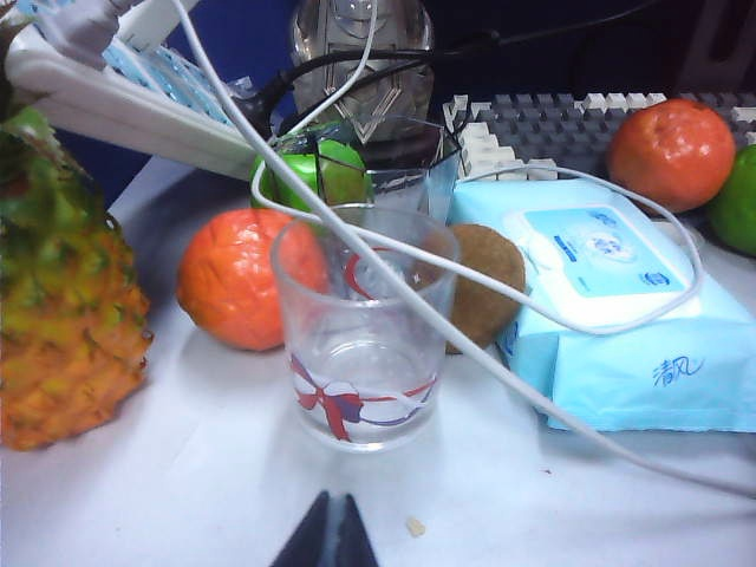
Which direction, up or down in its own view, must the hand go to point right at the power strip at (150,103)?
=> Up
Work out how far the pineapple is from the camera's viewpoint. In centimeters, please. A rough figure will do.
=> Roughly 22 cm
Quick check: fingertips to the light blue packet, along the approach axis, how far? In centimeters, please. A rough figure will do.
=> Roughly 13 cm
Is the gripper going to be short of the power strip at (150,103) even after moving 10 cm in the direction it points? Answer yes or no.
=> Yes
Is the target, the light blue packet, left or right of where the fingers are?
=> Right
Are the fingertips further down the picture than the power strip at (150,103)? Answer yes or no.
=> Yes
